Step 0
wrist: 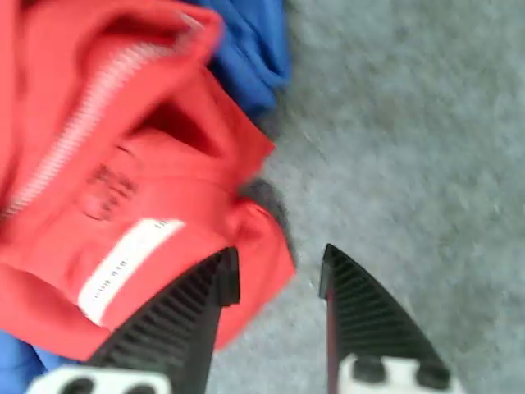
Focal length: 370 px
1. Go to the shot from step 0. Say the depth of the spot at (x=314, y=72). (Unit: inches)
Roughly 5.7 inches.
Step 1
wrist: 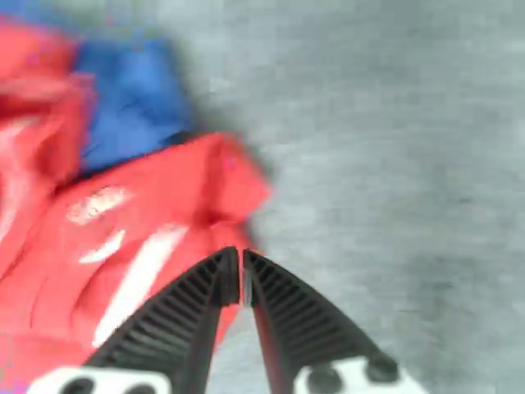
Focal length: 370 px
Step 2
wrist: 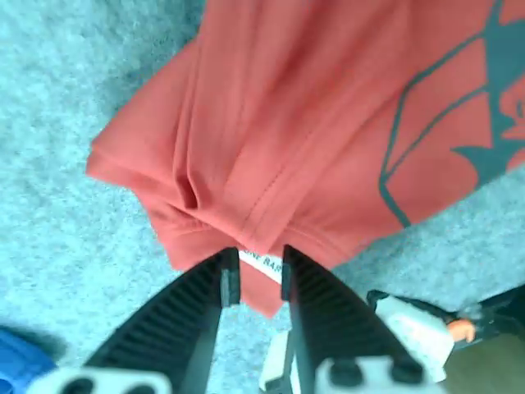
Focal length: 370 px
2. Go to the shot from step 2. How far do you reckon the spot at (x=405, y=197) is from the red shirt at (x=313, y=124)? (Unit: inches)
Roughly 2.4 inches.
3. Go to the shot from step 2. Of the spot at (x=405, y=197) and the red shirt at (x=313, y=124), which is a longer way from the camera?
The spot at (x=405, y=197).
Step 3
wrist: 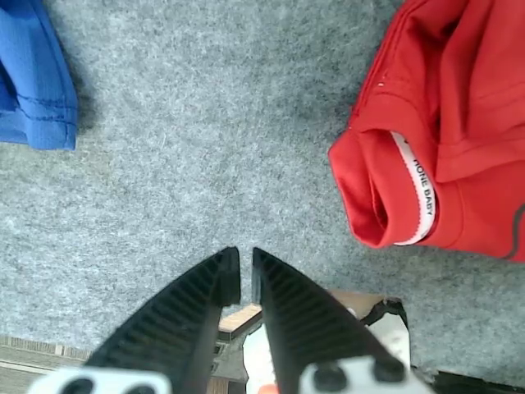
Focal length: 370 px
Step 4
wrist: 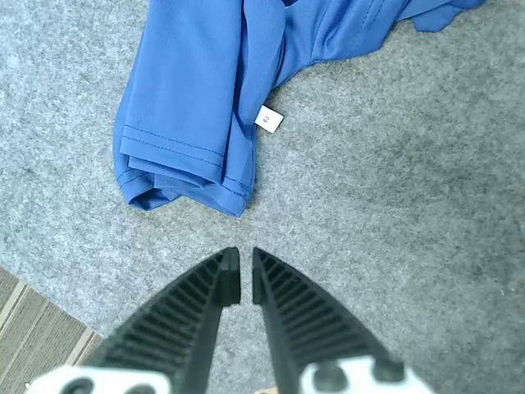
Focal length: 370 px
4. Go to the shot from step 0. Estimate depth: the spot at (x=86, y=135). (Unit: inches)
Roughly 5.1 inches.
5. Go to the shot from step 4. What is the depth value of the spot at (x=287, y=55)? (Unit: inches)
Roughly 7.6 inches.
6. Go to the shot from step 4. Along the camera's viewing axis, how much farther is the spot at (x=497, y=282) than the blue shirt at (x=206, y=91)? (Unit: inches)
Roughly 1.8 inches.
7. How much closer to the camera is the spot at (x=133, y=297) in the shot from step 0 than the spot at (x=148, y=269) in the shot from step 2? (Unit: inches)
1.0 inches.
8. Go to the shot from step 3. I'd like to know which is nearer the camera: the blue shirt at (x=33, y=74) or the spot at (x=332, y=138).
The blue shirt at (x=33, y=74).
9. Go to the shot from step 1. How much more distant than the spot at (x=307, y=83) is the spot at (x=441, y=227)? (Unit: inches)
Roughly 1.3 inches.
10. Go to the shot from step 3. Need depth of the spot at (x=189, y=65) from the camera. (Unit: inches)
Roughly 5.0 inches.
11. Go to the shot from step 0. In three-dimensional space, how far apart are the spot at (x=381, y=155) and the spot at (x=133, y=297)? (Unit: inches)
Roughly 4.7 inches.
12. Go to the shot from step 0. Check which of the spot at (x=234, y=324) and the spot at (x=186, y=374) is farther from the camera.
The spot at (x=234, y=324).
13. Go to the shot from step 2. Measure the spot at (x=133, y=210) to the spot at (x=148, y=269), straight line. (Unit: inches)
Roughly 1.3 inches.
